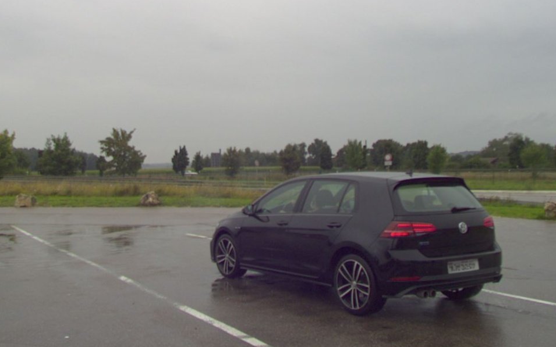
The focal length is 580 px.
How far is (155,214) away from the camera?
848 inches

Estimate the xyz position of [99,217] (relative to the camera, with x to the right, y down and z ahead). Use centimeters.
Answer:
(-669, 160, 2106)

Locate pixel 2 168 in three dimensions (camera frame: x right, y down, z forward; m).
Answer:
(-29.73, -0.46, 59.41)

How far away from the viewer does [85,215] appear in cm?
2159

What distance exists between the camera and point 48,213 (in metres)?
23.3

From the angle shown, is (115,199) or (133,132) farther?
(133,132)

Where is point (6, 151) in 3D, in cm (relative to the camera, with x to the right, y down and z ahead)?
(-2860, -220, 5814)

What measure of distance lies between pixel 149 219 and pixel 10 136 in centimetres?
4653

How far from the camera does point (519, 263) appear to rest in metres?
5.96

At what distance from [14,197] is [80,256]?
20.9m

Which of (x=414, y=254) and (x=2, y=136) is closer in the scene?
(x=414, y=254)

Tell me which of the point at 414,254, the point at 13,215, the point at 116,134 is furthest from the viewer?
the point at 116,134

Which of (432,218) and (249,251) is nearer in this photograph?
(432,218)

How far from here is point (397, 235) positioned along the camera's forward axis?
5.69 m

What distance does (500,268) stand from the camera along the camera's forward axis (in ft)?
19.0

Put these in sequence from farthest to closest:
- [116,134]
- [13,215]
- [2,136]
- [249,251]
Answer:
[116,134] > [2,136] > [13,215] > [249,251]

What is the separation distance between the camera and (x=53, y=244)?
13.2 metres

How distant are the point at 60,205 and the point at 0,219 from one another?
5.73 meters

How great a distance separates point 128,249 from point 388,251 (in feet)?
23.2

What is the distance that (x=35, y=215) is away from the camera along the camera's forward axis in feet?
73.4

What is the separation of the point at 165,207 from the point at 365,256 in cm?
1949

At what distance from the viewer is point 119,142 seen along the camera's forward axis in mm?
76343

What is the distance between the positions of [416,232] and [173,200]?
71.1ft
